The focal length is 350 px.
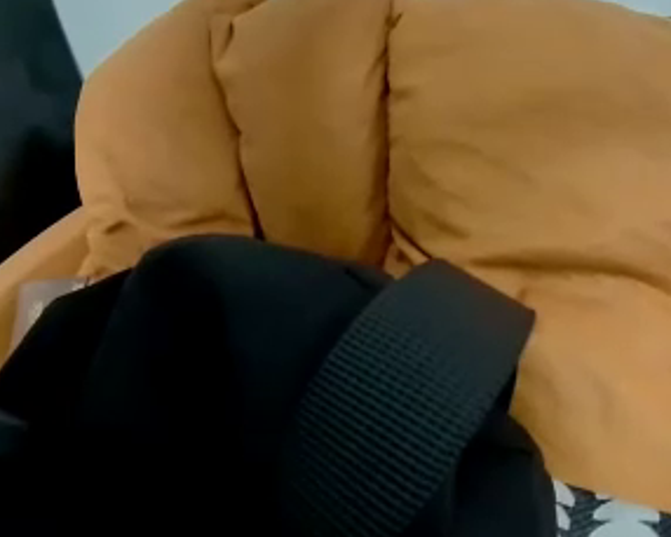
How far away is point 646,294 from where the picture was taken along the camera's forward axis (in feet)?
0.54

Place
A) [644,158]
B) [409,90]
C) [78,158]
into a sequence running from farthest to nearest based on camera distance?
[78,158]
[409,90]
[644,158]

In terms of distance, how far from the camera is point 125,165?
0.42m

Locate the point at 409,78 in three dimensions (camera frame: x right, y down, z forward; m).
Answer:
(0.053, -0.145, 0.261)

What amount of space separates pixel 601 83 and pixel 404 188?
0.497 feet

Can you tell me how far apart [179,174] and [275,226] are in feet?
0.43

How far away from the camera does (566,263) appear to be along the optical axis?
19.0cm

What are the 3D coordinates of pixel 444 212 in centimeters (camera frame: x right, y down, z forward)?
(7.5, -4.1, 24.4)

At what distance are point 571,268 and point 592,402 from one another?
7.9 cm

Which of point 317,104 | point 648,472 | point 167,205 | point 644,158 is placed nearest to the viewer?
point 648,472

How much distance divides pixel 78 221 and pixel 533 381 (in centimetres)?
68.1

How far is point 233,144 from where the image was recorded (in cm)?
38.3

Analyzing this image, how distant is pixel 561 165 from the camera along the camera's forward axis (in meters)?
0.19

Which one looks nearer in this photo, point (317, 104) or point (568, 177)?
point (568, 177)

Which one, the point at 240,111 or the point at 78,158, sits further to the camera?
the point at 78,158

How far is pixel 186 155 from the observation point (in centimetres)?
39.0

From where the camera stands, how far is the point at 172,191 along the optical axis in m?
0.40

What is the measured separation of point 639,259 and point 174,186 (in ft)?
1.41

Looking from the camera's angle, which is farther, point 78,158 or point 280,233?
point 78,158

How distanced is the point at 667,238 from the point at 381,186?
22.1 cm

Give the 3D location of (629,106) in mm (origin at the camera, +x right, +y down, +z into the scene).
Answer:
(165, -103, 168)

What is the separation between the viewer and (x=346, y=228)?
33.4 cm

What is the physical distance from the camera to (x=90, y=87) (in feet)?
1.54
